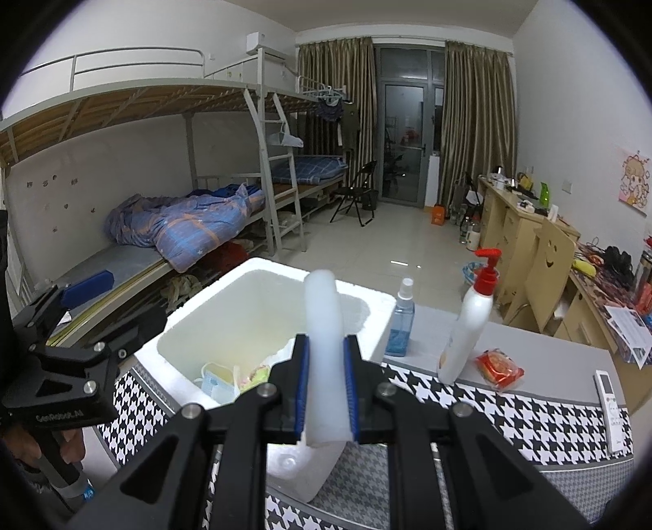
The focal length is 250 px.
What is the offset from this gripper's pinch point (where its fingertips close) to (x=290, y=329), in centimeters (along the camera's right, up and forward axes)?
(-4.5, -2.6, 16.4)

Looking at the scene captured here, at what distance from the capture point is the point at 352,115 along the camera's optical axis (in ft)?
9.689

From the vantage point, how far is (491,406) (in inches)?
10.36

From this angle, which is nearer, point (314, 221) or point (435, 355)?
point (435, 355)

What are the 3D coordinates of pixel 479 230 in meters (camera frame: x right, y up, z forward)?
(1.619, 0.506, 2.272)

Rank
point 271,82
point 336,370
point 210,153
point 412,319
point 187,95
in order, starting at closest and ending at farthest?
point 336,370
point 412,319
point 187,95
point 210,153
point 271,82

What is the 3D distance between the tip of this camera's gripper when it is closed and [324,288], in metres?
0.036

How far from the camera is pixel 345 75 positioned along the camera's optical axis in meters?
2.804

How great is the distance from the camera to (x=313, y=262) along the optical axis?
2.162 m

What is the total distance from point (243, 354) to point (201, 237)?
3.841 feet

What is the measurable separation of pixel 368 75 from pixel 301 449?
405.1cm

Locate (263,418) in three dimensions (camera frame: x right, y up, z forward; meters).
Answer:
(-0.020, -0.043, 0.067)

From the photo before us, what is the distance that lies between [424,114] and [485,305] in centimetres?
377.8

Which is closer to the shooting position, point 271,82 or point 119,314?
point 119,314

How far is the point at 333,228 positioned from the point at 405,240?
0.830 metres

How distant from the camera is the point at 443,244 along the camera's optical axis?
2505 mm

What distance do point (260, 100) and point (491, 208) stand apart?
2.298m

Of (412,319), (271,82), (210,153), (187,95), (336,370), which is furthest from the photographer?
(271,82)

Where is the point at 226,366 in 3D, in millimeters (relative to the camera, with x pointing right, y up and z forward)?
(-116, -102, 259)

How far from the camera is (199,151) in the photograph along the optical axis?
2.145m

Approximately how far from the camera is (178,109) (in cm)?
155.2

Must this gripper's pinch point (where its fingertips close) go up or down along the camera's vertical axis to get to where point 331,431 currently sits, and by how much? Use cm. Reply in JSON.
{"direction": "down", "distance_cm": 2.7}

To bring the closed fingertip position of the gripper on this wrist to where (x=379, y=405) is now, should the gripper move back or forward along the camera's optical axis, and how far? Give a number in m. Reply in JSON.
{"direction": "back", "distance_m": 0.055}

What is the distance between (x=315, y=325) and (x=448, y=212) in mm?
3611

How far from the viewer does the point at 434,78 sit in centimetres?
249.0

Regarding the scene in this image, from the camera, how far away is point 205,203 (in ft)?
4.931

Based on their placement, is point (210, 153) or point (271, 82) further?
point (271, 82)
